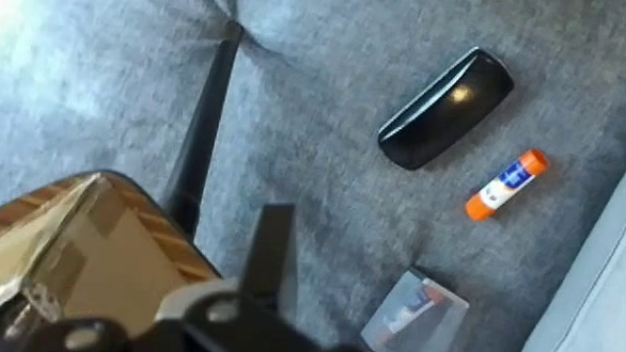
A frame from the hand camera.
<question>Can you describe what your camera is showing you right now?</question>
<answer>I see a grey-blue fabric surface with a glossy black case, an orange and white glue stick and a small pale box on it. At the lower left there is a taped cardboard box, with a long black rod rising behind it. Blurry dark parts, probably of my gripper, show along the bottom edge.</answer>
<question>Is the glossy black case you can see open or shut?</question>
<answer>It's shut.</answer>
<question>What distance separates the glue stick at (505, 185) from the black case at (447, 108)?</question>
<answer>Approximately 11.1 centimetres.</answer>
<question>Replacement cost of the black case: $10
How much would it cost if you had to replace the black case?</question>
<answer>Replacing the black case would cost $10.</answer>
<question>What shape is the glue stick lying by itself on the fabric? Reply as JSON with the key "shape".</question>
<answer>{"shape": "cylinder"}</answer>
